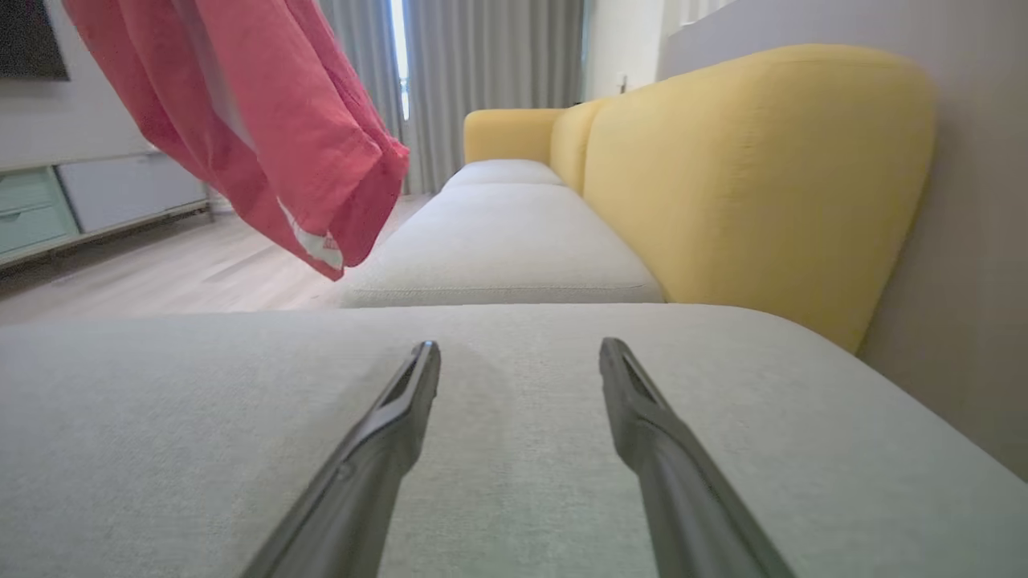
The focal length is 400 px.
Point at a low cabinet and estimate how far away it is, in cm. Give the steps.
Location: (87, 201)
Edges: (84, 162), (104, 234)
Size in the image = √((104 - 84)² + (234 - 162)²) = 75 px
Real size ≈ 34.1 cm
Distance = focal length · real size / size in the image = 400 · 34.1 / 75 = 181.9 cm
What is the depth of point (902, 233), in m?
0.553
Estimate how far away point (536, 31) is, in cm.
312.2
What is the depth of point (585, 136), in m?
1.592
